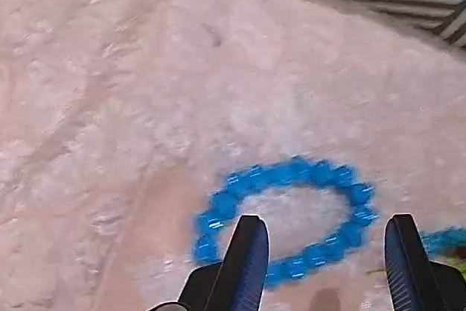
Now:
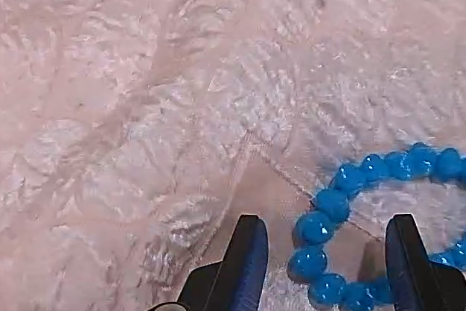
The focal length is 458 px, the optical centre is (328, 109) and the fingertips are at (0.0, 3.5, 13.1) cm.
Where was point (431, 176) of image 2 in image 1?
[309, 183]
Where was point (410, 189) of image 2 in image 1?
[291, 193]
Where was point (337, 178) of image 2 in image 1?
[228, 183]
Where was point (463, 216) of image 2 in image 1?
[338, 216]
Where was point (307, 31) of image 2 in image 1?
[204, 66]
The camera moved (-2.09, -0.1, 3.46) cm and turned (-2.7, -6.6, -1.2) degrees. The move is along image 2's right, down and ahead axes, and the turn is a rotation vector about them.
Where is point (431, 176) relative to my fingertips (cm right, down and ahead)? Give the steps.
Same point in image 1: (309, 183)
Lens distortion: small
Without the rotation = (309, 183) rotated by (2.7, 6.6, 1.2) degrees = (360, 161)
Shift in x = 360 − 431 = -71 px
Pixels from centre = 360 − 328 = 32 px
Depth = (focal length × move right − pixels from centre × move ahead) / shift = (458 × (-2.09) − 32 × 3.46) / (-71) = (-957.22 − 110.72) / (-71) = -1067.94 / (-71) = 15.0 cm
Right of the camera = (x − centre x) × depth / focal length = (431 − 328) × 15.0 / 458 = 3.4 cm
Down from the camera = (y − centre y) × depth / focal length = (176 − 109) × 15.0 / 458 = 2.2 cm
From the fingertips = (right, down, depth) − fingertips = (3.4, 2.2, 15.0) − (0.0, 3.5, 13.1) = (3.4, -1.3, 1.9) cm
Would the fingertips close on that exact spot? no
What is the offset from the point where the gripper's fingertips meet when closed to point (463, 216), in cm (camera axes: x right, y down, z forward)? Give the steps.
Same point in image 1: (338, 216)
Lens distortion: too large to triangulate
Depth by eye ≈ 14.0 cm
Right of the camera ≈ 4.4 cm
Down from the camera ≈ 3.4 cm
From the fingertips = (right, down, depth) − fingertips = (4.4, 3.4, 14.0) − (0.0, 3.5, 13.1) = (4.4, -0.1, 0.9) cm
Would the fingertips close on that exact spot? maybe
